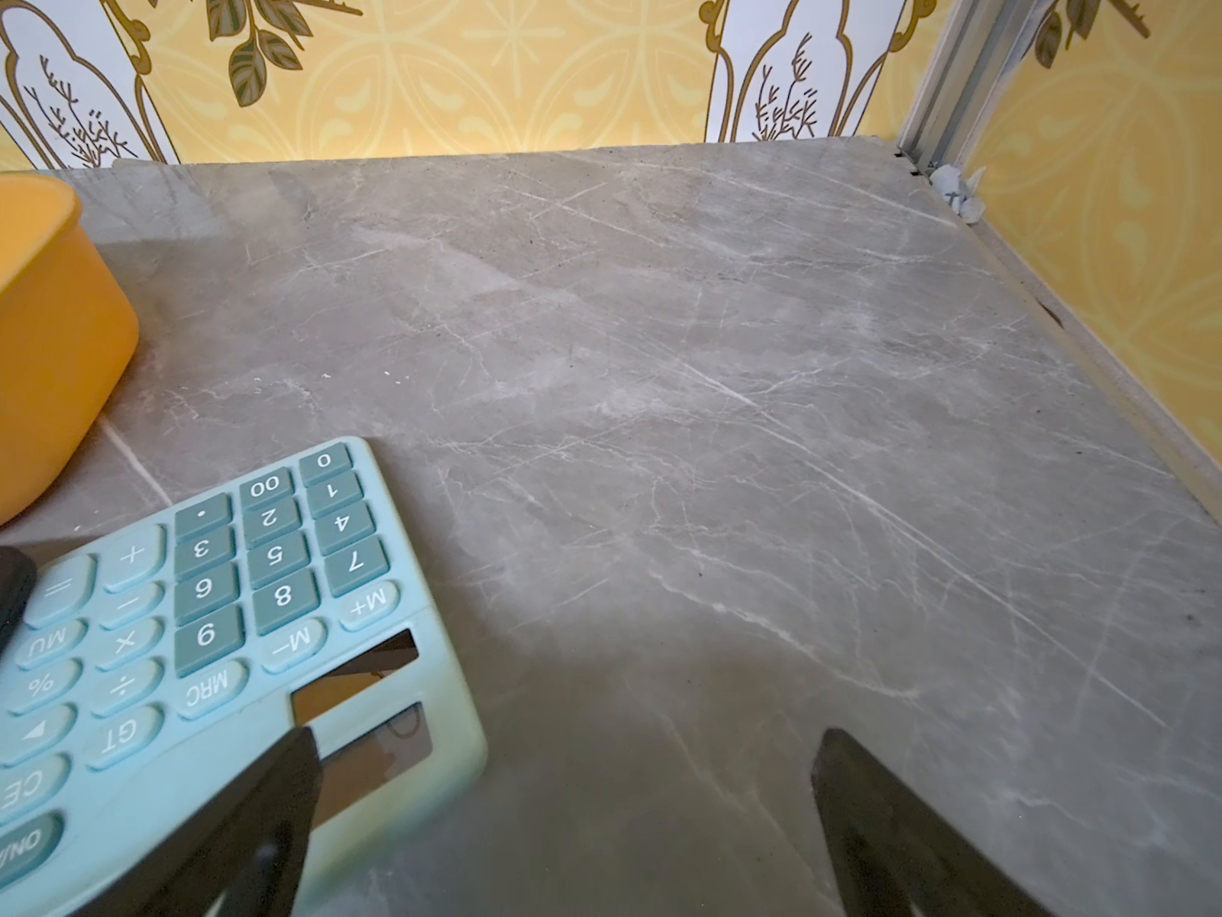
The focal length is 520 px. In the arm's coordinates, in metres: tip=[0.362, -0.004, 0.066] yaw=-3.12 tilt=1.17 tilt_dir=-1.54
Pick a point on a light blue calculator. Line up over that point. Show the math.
Light blue calculator: at (248, 616)
Going straight down, the gripper lands at: (563, 816)
Offset right in the picture ~ -0.094 m
Offset up in the picture ~ 0.042 m
Picture right, in the arm's axes = (cos(yaw), sin(yaw)) = (cos(-3.12), sin(-3.12)) = (-1.000, -0.022)
Picture up, in the arm's axes = (-sin(yaw), cos(yaw)) = (0.022, -1.000)
Move = offset right * picture right + offset up * picture up = -0.094 * (-1.000, -0.022) + 0.042 * (0.022, -1.000) = (0.095, -0.040) m
New position = tip + move = (0.362, -0.004) + (0.095, -0.040) = (0.457, -0.044) m
Distance to move = sqrt(0.095**2 + (-0.040)**2) = 0.103 m
Lined up before the move (within 0.02 m)? 0.103 >= 0.02, so no
